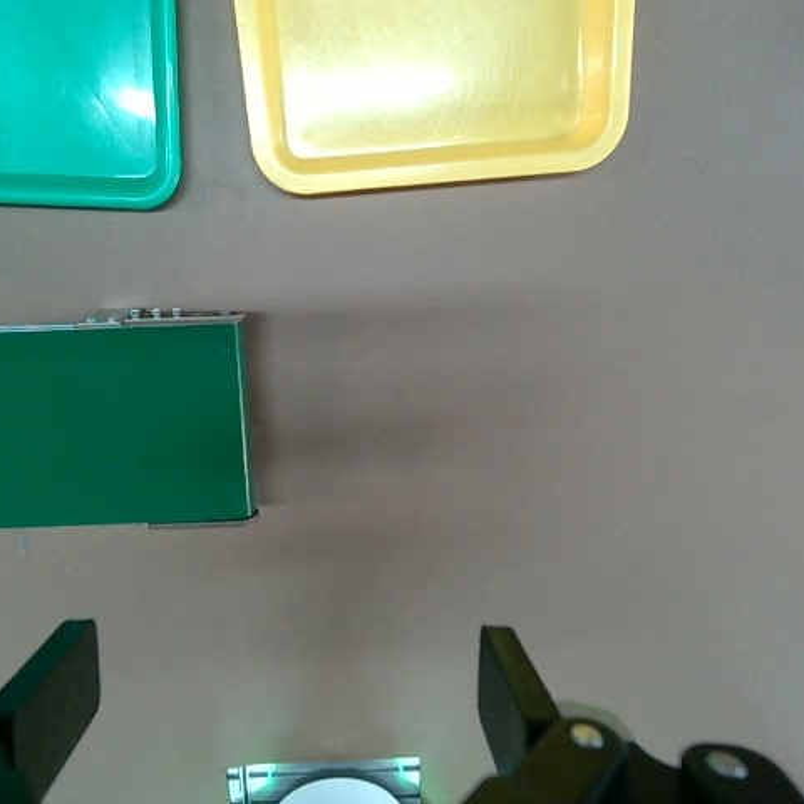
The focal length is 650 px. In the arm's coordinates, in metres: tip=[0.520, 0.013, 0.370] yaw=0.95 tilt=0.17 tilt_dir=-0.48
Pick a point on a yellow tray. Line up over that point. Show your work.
Yellow tray: pixel (372, 92)
Spot straight below the gripper: (307, 351)
Offset right in the image ≈ 0.050 m
Offset up in the image ≈ 0.190 m
Image right, in the arm's axes = (cos(yaw), sin(yaw)) = (cos(0.95), sin(0.95)) = (0.582, 0.813)
Image up, in the arm's axes = (-sin(yaw), cos(yaw)) = (-0.813, 0.582)
Move = offset right × image right + offset up × image up = 0.050 × (0.582, 0.813) + 0.190 × (-0.813, 0.582) = (-0.125, 0.151) m
New position = tip + move = (0.520, 0.013) + (-0.125, 0.151) = (0.395, 0.164) m
Distance to move = √((-0.125)² + 0.151²) = 0.196 m
Lined up before the move (within 0.02 m)? 0.196 ≥ 0.02, so no
